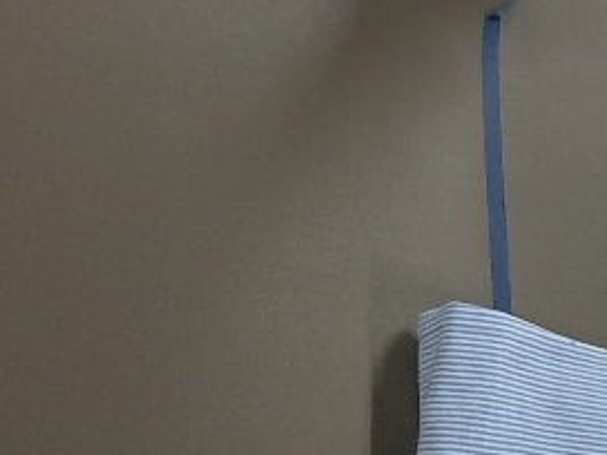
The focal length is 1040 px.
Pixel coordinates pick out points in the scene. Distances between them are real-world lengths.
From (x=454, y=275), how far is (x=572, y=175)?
9.6 centimetres

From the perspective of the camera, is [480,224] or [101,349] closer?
[101,349]

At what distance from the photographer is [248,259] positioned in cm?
42.1

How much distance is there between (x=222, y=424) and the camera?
0.392m

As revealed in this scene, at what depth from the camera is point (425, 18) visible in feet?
1.647

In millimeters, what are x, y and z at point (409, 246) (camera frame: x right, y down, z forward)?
(46, 8, 453)

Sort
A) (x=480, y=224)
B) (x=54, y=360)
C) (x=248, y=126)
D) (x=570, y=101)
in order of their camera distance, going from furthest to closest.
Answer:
(x=570, y=101) > (x=480, y=224) > (x=248, y=126) > (x=54, y=360)

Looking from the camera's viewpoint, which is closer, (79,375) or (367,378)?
(79,375)

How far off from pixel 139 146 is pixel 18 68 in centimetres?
5.2

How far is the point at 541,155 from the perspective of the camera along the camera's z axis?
1.649 ft

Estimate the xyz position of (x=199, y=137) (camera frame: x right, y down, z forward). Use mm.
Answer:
(-41, -37, 431)

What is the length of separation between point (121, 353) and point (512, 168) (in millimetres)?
208

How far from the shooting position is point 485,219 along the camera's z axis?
0.474m

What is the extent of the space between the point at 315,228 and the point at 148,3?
116 millimetres

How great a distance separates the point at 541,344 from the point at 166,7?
0.211 meters

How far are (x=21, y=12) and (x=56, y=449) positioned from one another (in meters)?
0.169

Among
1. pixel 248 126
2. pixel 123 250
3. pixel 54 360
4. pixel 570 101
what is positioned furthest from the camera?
pixel 570 101

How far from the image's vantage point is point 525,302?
468 millimetres

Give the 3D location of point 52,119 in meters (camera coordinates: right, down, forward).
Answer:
(-0.093, -0.041, 0.410)

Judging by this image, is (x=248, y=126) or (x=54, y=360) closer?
(x=54, y=360)

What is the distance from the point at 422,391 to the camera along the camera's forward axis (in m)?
0.411

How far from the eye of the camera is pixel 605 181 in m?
0.514

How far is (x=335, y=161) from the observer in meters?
0.453
